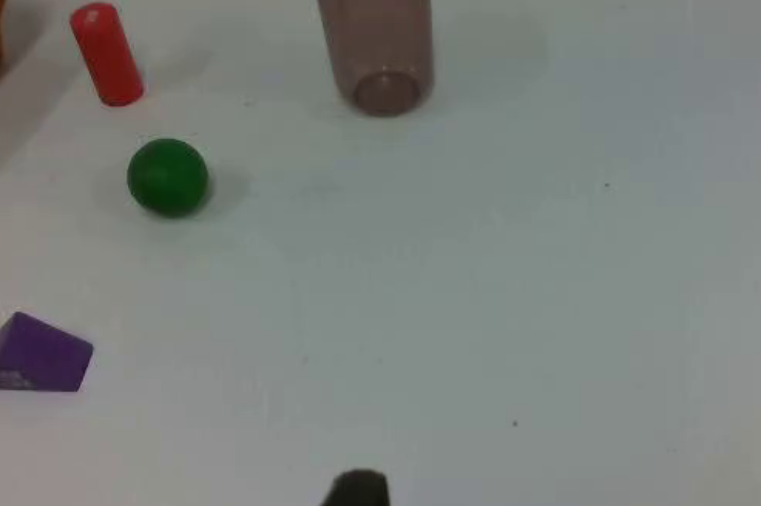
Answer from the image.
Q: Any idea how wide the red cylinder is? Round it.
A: A gripper closing on the red cylinder needs an opening of about 3cm.
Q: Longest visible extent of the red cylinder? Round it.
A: Measured end to end, the red cylinder is approximately 7cm.
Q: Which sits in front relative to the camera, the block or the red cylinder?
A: Of the block and the red cylinder, the one in front from the camera's view is the block.
